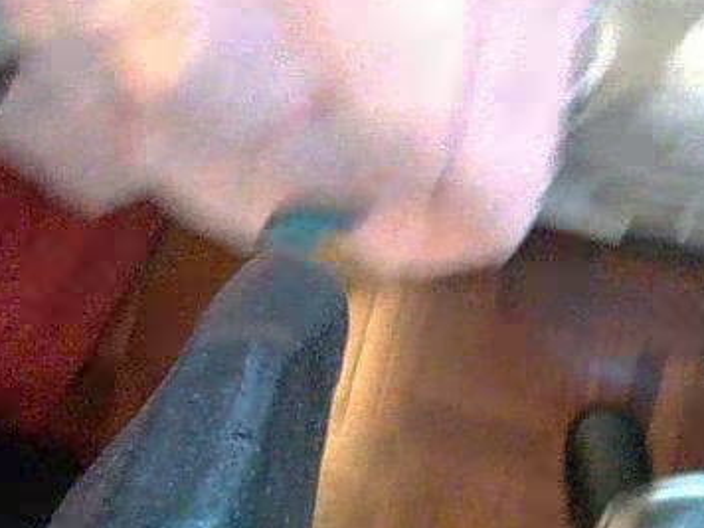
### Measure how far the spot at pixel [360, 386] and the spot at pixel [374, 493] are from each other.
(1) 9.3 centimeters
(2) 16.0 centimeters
(1) 9.3 centimeters

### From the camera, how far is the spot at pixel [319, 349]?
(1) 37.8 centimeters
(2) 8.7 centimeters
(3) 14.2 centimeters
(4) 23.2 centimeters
(2) 8.7 centimeters

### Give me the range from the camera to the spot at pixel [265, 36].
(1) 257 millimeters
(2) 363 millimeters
(1) 257 millimeters

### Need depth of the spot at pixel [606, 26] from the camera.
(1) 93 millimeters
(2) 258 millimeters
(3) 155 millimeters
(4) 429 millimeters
(2) 258 millimeters

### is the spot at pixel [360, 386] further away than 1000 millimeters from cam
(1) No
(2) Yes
(1) No

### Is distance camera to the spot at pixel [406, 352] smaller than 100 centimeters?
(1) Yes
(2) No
(1) Yes

